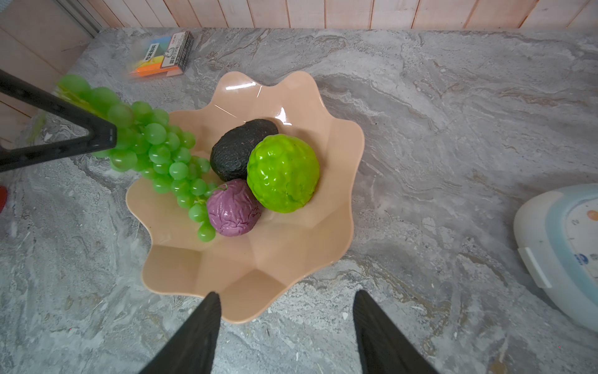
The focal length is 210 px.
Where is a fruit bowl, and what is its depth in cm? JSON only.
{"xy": [250, 266], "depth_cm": 21.5}
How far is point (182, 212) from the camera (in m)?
0.25
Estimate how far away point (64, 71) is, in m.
0.55
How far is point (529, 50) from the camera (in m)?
0.26
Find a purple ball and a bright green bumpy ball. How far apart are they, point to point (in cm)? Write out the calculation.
Purple ball: pixel (233, 204), depth ≈ 20.7 cm
Bright green bumpy ball: pixel (283, 166), depth ≈ 19.2 cm
Gap in the image plane ≈ 6.0 cm
Depth gap = 20.7 - 19.2 = 1.5 cm
Distance = sqrt(gap in the image plane^2 + depth gap^2) = sqrt(6.0^2 + 1.5^2) = 6.2 cm
